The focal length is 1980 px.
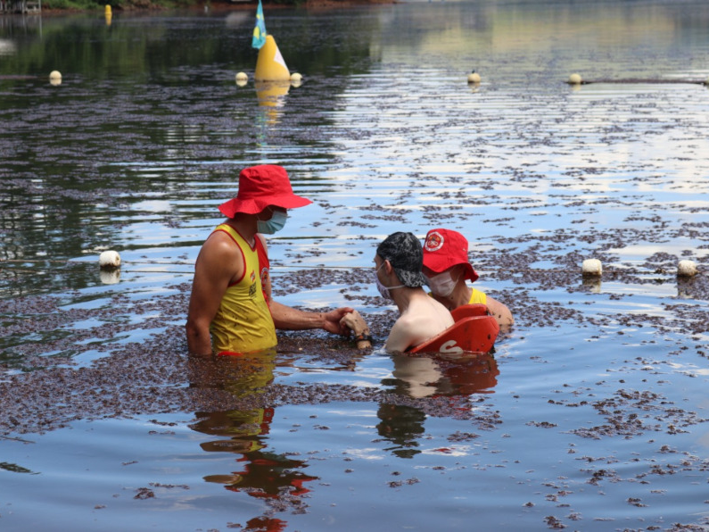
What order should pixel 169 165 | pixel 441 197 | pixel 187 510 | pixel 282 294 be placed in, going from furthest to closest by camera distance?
pixel 169 165 → pixel 441 197 → pixel 282 294 → pixel 187 510

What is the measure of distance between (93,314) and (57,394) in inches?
146

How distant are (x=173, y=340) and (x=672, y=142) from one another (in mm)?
21288

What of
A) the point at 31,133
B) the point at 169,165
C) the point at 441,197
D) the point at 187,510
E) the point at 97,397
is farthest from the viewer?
the point at 31,133

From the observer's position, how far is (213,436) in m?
12.4

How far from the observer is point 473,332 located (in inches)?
590

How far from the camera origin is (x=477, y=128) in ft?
133

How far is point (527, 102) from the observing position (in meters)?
49.4

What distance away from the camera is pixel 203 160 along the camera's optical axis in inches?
1322

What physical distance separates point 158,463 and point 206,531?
1.61 meters

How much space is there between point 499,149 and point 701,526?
25.3 m

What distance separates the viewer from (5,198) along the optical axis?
2721 centimetres

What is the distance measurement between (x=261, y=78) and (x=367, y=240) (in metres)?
39.2

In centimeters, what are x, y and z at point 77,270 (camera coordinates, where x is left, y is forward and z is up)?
(284, 2030, -4)

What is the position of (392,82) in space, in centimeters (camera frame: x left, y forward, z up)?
(-117, 6054, 559)

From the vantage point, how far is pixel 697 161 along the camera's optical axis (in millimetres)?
32202

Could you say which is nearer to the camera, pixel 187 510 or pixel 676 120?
pixel 187 510

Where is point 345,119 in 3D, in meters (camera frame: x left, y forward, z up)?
(0.20, 43.84, 3.24)

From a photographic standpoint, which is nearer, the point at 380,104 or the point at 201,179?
the point at 201,179

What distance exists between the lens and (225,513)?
1045 cm

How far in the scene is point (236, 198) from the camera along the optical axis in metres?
14.6

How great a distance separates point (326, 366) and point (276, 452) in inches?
126

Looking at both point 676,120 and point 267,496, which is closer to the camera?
point 267,496
